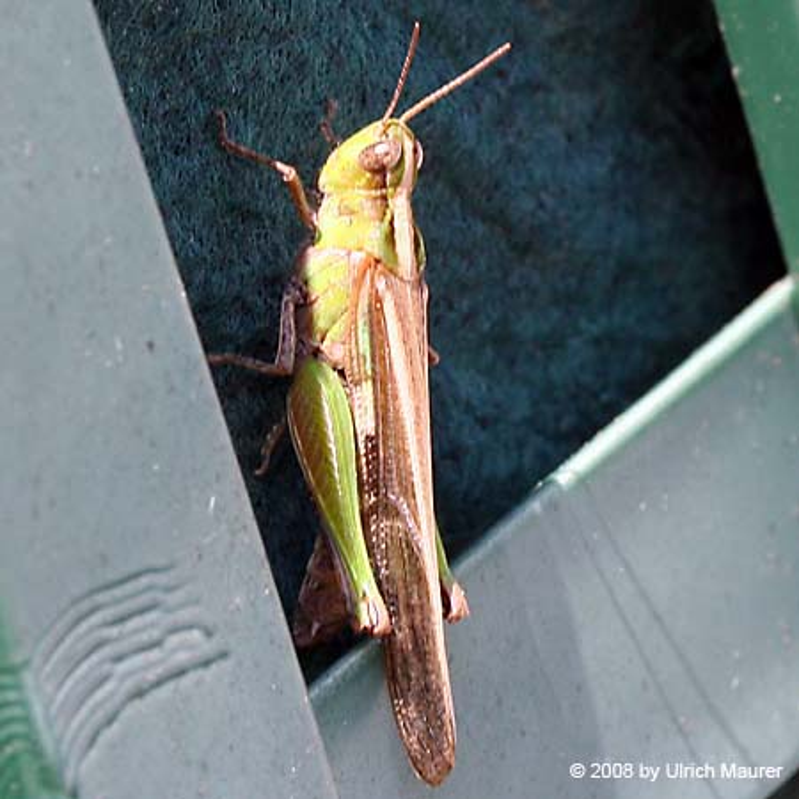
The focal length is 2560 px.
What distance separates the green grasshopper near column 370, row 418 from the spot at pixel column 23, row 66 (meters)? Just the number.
0.044
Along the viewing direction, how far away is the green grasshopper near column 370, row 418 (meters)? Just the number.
0.169
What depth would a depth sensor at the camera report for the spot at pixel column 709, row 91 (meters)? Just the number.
0.218
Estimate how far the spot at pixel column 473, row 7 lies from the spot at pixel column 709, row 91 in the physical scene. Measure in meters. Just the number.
0.034
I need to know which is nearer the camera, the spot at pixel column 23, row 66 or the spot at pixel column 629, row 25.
spot at pixel column 23, row 66
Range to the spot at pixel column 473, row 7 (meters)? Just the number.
0.191
